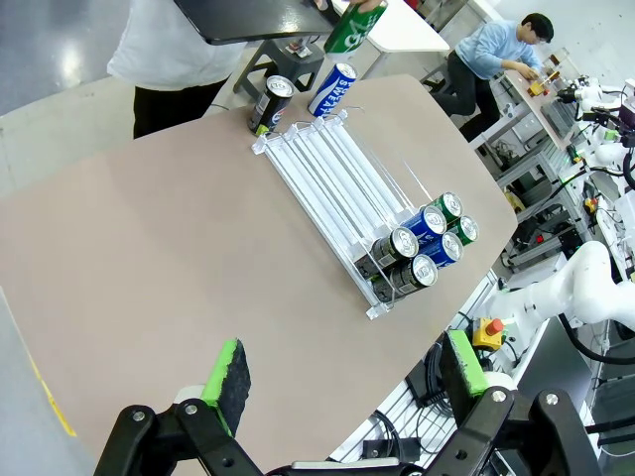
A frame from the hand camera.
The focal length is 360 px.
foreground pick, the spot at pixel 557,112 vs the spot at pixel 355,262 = the spot at pixel 355,262
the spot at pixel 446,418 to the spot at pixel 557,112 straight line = 205.7 centimetres
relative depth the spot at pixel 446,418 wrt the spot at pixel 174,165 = 22.9 centimetres
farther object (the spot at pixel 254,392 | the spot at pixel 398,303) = the spot at pixel 398,303
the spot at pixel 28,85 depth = 129.0 centimetres
